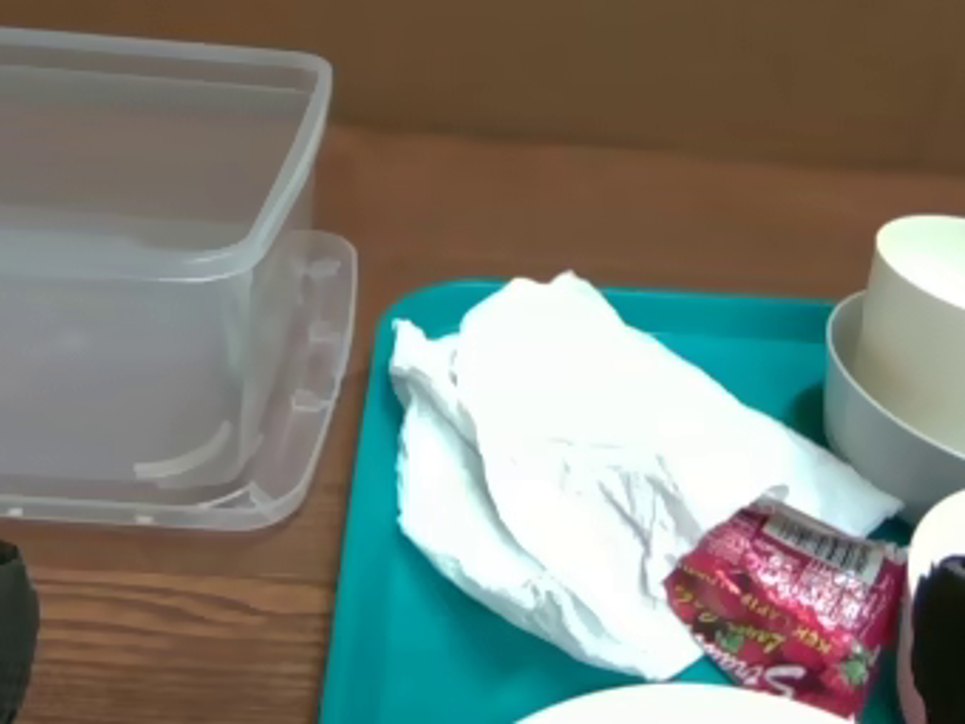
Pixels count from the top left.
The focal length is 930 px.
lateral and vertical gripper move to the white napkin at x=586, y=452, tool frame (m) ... right 0.035 and down 0.120
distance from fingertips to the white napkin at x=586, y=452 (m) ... 0.219
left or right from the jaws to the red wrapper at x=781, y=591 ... right
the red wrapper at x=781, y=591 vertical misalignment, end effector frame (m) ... down 0.129
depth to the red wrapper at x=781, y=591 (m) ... 0.265
